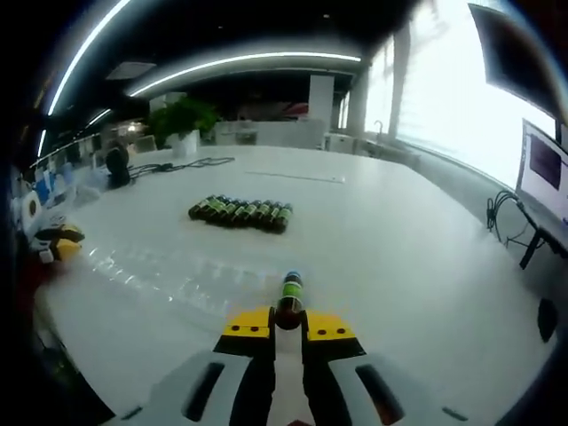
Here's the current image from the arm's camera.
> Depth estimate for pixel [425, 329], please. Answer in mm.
I'd say 117 mm.
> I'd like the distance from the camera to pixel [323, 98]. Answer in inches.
About 171.4 in from the camera.
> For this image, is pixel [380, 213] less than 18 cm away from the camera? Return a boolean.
False
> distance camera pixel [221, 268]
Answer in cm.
It's about 19.1 cm away.
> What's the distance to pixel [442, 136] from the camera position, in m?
It's roughly 1.069 m from the lens.
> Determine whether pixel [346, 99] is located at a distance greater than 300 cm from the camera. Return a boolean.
True
